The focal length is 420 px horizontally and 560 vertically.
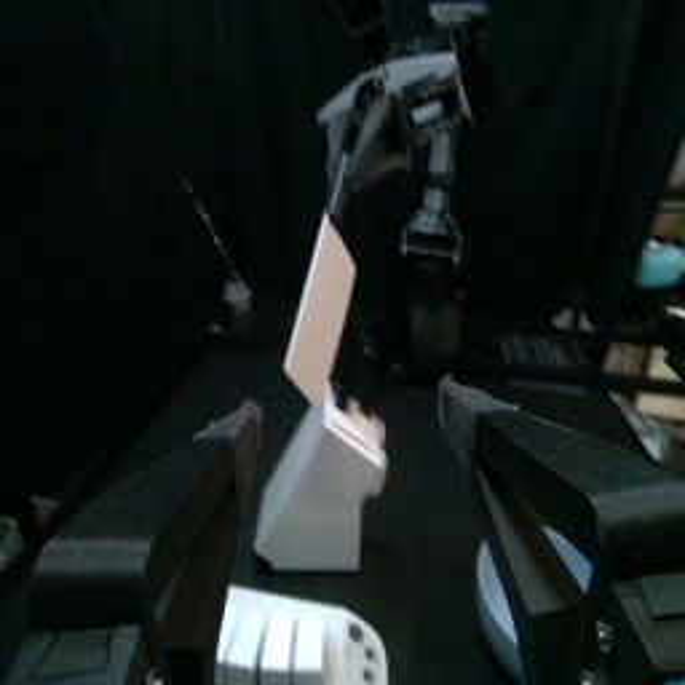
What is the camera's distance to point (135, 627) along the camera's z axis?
0.226 ft

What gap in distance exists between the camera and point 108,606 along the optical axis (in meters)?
0.07

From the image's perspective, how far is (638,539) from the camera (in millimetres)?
72

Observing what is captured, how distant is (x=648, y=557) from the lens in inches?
2.83

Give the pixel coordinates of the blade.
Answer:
(322, 295)

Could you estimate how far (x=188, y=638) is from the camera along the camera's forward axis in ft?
0.33
